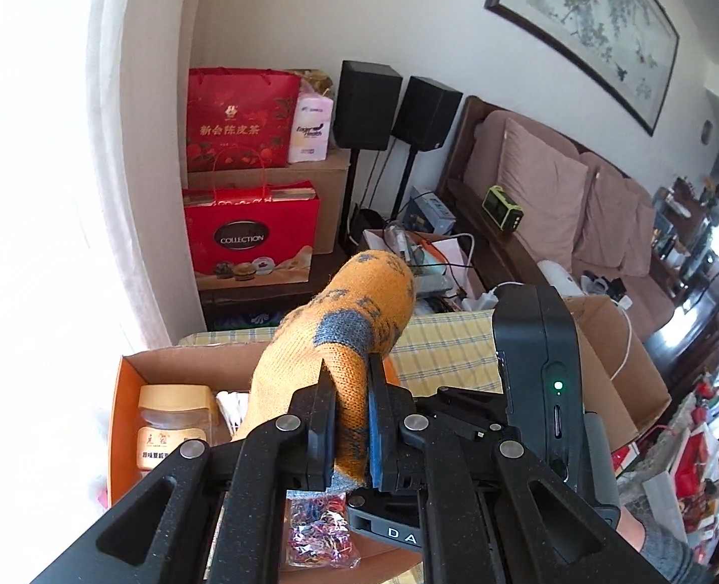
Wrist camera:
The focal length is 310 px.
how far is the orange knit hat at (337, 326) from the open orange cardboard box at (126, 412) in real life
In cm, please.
Between the open orange cardboard box at (126, 412) and the orange knit hat at (337, 326), the distance is 27.9 cm.

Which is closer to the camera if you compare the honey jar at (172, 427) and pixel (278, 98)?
Depth-wise, of the honey jar at (172, 427) and pixel (278, 98), the nearer is the honey jar at (172, 427).

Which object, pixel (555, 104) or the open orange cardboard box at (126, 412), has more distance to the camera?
Between pixel (555, 104) and the open orange cardboard box at (126, 412), the one lying at greater depth is pixel (555, 104).

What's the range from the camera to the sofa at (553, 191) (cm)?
In camera coordinates, the sofa at (553, 191) has a depth of 99.5 cm.

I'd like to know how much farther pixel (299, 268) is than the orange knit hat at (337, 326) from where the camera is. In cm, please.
The depth of pixel (299, 268) exceeds that of the orange knit hat at (337, 326) by 61.6 cm.

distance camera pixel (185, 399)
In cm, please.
The estimated depth of pixel (185, 399) from the camera is 27.5 cm.

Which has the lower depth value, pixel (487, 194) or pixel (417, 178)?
Looking at pixel (487, 194) and pixel (417, 178), what sits nearer the lens is pixel (487, 194).

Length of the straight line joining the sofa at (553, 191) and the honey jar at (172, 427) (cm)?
From the sofa at (553, 191) to the honey jar at (172, 427) it is 131.9 cm.

